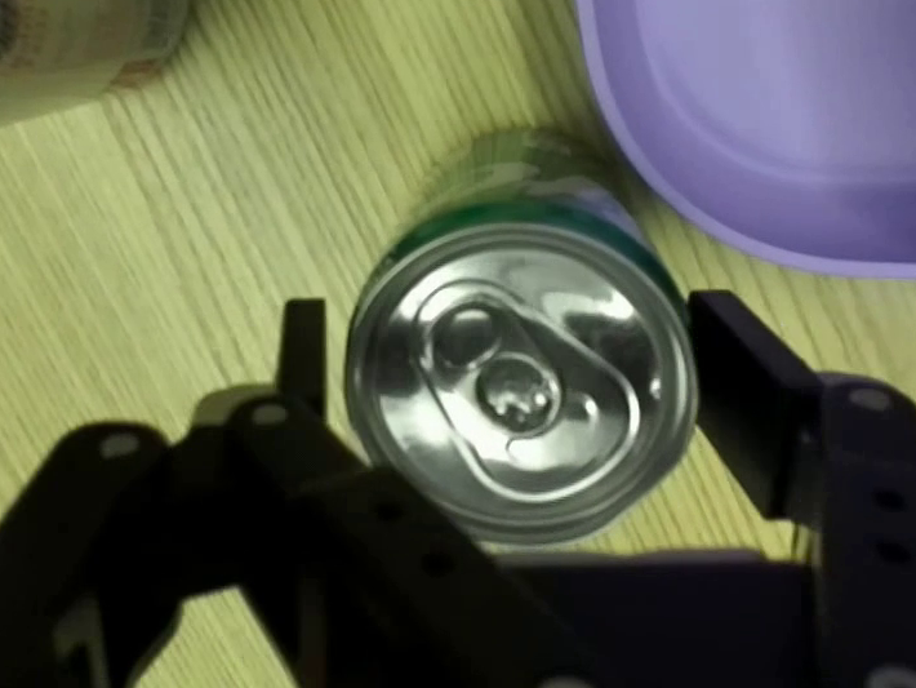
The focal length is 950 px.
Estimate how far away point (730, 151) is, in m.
0.233
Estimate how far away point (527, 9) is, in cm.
23.3
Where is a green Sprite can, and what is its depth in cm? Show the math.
Pixel: (517, 362)
Opposite edges: (396, 243), (680, 456)
Size in the image = √((680 − 396)² + (456 − 243)²) = 355 px
Real size ≈ 5.6 cm
Distance from the camera = focal length × real size ÷ size in the image = 950 × 5.6 ÷ 355 = 15.0 cm
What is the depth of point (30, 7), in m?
0.156
